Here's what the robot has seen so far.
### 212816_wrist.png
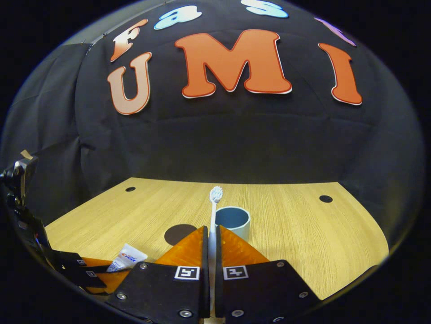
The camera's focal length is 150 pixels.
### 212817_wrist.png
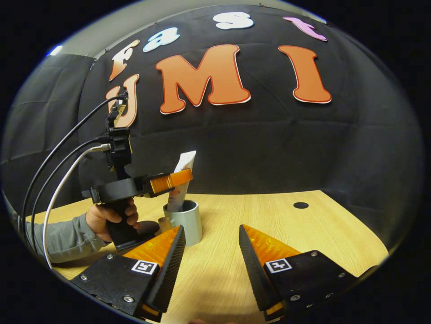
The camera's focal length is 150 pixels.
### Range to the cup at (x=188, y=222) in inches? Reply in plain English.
Close to 9 in.

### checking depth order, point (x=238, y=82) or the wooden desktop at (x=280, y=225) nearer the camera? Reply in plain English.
The wooden desktop at (x=280, y=225), I think.

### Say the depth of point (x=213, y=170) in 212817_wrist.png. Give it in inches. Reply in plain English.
That's 21 in.

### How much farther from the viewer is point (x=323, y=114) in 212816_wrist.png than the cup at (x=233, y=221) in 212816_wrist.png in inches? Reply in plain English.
Depth difference is 3 in.

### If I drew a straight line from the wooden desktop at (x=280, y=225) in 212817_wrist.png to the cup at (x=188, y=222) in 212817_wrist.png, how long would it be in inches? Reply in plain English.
8 in or so.

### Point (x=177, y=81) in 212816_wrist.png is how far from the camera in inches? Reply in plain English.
Roughly 15 in.

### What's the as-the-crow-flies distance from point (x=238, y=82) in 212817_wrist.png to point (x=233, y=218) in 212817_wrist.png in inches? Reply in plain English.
I'd say 18 in.

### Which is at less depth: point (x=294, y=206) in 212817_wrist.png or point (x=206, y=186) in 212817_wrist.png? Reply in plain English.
Should be point (x=294, y=206) in 212817_wrist.png.

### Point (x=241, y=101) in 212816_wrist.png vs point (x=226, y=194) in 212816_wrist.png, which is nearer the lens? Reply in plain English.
Point (x=241, y=101) in 212816_wrist.png.

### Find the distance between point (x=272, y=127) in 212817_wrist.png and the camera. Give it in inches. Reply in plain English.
I'd say 17 in.

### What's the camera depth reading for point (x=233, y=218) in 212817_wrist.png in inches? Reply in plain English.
Its depth is about 14 in.

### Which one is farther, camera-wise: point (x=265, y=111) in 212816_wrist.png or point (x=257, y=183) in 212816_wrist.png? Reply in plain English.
point (x=257, y=183) in 212816_wrist.png

